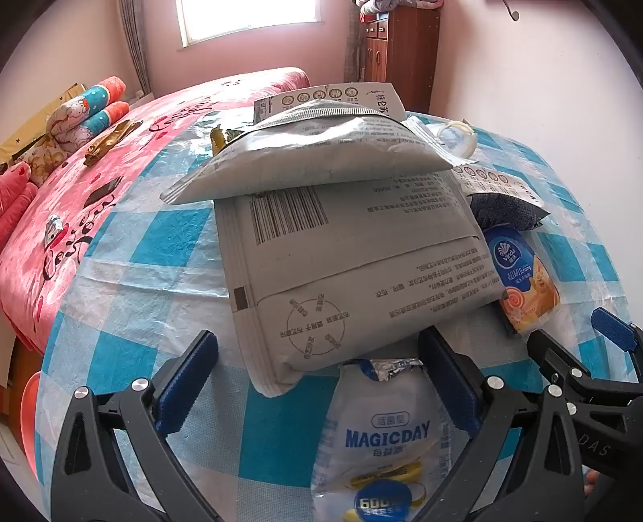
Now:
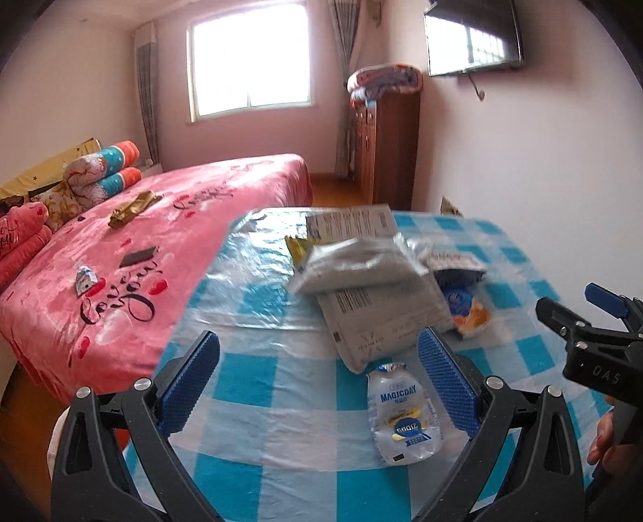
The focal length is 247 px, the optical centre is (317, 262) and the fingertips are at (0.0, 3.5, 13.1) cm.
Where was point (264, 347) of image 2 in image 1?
[144, 326]
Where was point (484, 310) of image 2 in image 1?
[550, 283]
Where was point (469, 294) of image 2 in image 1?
[527, 248]
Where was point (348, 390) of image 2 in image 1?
[265, 441]
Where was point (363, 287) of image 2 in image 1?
[310, 187]
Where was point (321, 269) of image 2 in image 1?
[226, 153]
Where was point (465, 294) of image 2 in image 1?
[521, 247]
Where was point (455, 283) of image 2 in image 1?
[504, 224]
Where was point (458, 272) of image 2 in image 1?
[511, 203]
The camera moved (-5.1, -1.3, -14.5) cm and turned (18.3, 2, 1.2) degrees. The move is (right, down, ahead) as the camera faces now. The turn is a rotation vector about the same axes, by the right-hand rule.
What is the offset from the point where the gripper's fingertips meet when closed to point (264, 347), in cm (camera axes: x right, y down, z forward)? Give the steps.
Same point in image 1: (144, 326)
Lens distortion: too large to triangulate
Estimated depth: about 24.0 cm
Right of the camera: about -5.5 cm
Down from the camera: about 8.8 cm
From the fingertips = (right, down, depth) - fingertips = (-5.5, 8.8, 24.0) - (0.0, 3.5, 13.1) = (-5.5, 5.3, 10.9) cm
Between the fingers? no
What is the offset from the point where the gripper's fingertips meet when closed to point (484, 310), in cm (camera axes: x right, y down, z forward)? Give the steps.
Same point in image 1: (550, 283)
Lens distortion: too large to triangulate
Estimated depth: about 24.9 cm
Right of the camera: about 20.6 cm
Down from the camera: about 5.9 cm
From the fingertips = (right, down, depth) - fingertips = (20.6, 5.9, 24.9) - (0.0, 3.5, 13.1) = (20.6, 2.4, 11.8) cm
Between the fingers? no
